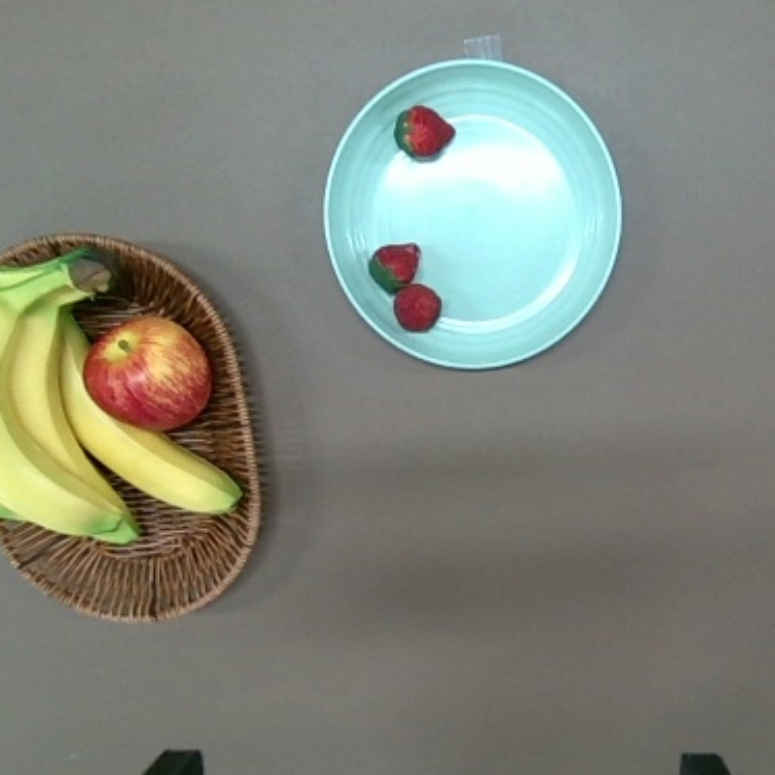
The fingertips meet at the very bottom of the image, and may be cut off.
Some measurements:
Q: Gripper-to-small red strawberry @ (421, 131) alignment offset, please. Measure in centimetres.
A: 3.8 cm left and 24.5 cm up
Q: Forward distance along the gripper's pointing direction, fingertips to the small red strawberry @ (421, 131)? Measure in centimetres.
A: 37.1 cm
